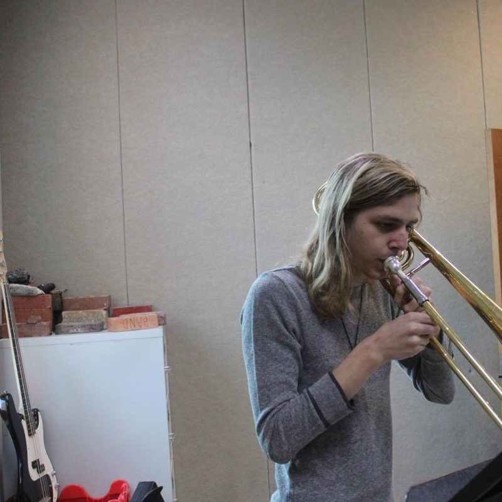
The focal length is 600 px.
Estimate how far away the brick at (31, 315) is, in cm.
224.2
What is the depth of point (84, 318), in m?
2.316
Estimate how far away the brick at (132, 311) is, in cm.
252.0
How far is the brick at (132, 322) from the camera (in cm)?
228.7
